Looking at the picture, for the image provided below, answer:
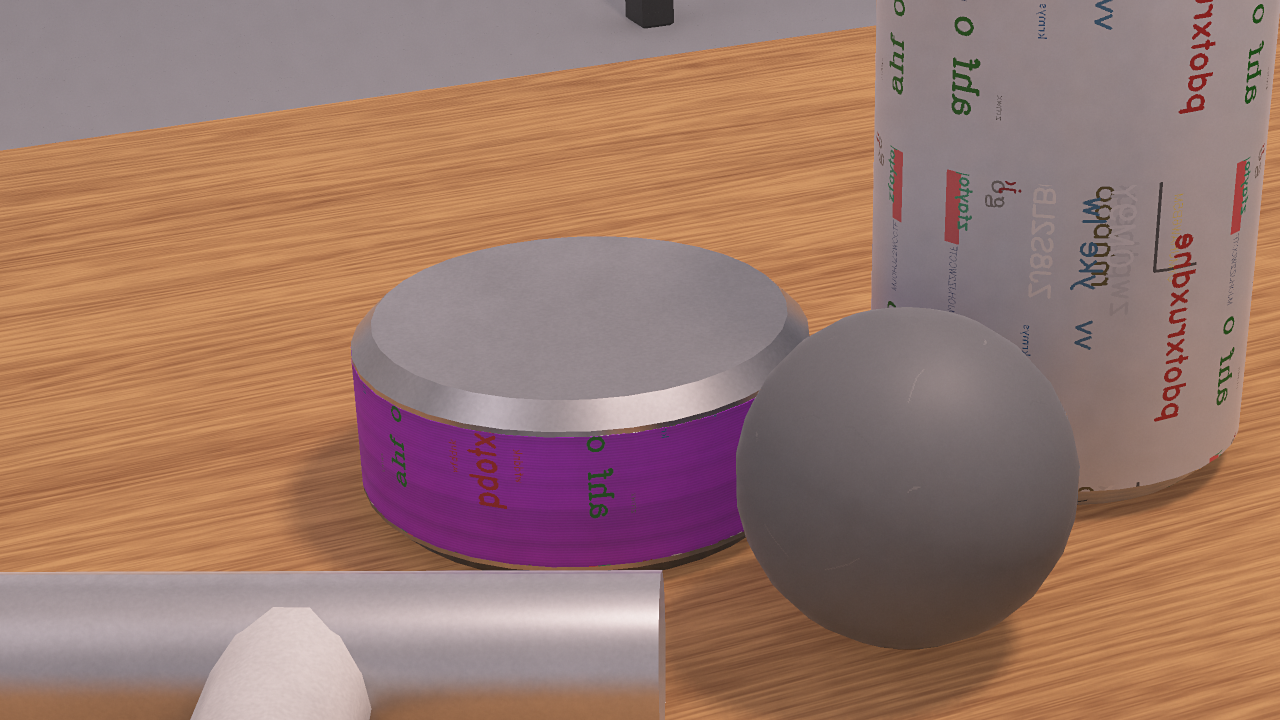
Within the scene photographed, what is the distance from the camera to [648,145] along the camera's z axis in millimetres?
585

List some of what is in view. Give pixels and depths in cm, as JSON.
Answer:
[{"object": "can", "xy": [567, 401], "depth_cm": 35.4}]

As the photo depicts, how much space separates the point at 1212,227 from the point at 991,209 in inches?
1.54

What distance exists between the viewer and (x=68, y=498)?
0.402 m

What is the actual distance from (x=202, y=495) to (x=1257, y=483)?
0.655 ft

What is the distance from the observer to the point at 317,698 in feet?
0.969

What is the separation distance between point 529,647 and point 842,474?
5.4 centimetres

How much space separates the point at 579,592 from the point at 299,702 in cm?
4.5

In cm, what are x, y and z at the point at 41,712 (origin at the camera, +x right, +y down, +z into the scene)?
(-8.9, 5.3, 31.3)

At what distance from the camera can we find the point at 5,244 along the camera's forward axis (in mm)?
529

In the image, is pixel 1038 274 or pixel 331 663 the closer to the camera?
pixel 331 663

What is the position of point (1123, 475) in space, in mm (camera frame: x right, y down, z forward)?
(87, 21, 380)

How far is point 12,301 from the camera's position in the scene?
49.4cm

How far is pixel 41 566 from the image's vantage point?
0.379 meters

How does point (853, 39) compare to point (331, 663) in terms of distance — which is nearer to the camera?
point (331, 663)

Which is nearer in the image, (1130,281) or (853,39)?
(1130,281)

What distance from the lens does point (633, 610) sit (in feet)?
1.019

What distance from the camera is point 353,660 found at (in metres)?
0.309
